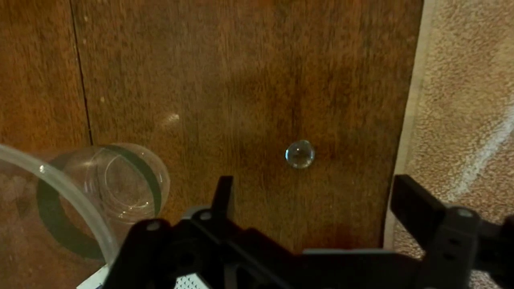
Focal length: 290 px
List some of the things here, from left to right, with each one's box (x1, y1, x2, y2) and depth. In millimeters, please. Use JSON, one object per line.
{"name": "clear plastic cup", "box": [0, 144, 169, 289], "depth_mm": 180}
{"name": "beige towel", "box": [384, 0, 514, 257], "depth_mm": 188}

